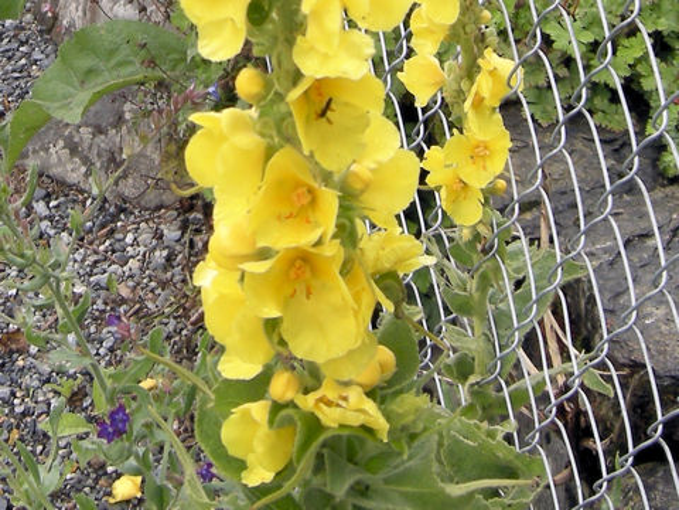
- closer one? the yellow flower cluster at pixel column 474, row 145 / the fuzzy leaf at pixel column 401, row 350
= fuzzy leaf
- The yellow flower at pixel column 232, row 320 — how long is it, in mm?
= 47
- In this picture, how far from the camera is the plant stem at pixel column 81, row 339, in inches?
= 31.4
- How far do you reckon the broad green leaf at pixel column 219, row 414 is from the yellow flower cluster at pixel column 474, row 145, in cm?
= 21.6
